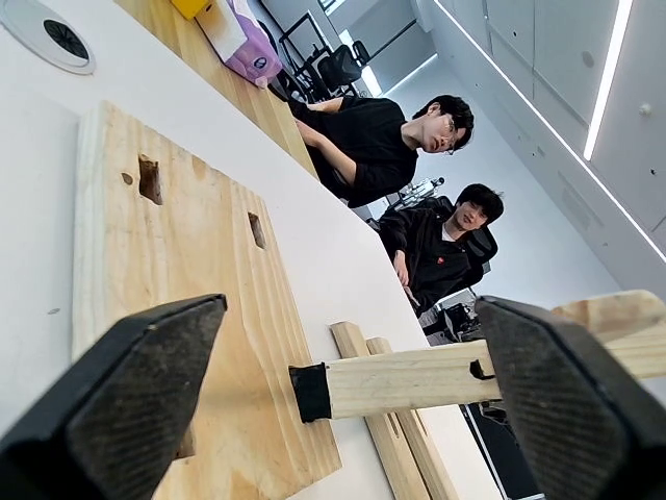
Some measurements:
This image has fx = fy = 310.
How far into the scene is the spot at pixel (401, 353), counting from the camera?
21.7cm
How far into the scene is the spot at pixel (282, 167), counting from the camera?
47.9cm
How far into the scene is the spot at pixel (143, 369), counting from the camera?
6.0cm
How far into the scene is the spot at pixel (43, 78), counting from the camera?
19.1cm
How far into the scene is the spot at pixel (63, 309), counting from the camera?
14.5cm
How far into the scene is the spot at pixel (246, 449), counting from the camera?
15.8cm
